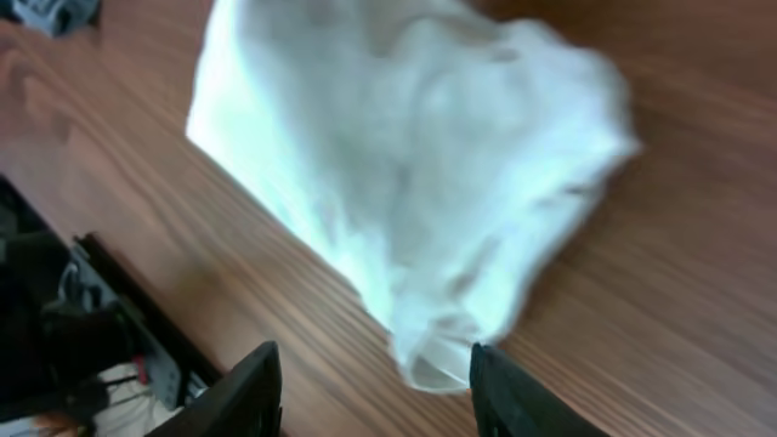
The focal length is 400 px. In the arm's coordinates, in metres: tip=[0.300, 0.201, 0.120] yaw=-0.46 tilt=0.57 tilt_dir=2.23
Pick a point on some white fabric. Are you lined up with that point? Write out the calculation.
White fabric: at (483, 125)
Spot straight below the gripper: (502, 252)
Gap right in the image ≈ -0.012 m
Gap up in the image ≈ 0.060 m
Image right, in the arm's axes = (cos(yaw), sin(yaw)) = (cos(-0.46), sin(-0.46)) = (0.896, -0.444)
Image up, in the arm's axes = (-sin(yaw), cos(yaw)) = (0.444, 0.896)
Move = gap right · image right + gap up · image up = -0.012 · (0.896, -0.444) + 0.060 · (0.444, 0.896) = (0.016, 0.059) m
Goal = tip + move = (0.300, 0.201) + (0.016, 0.059) = (0.316, 0.260) m
Length of the move = √(0.016² + 0.059²) = 0.061 m
Lined up (within 0.02 m)? 0.061 ≥ 0.02, so no
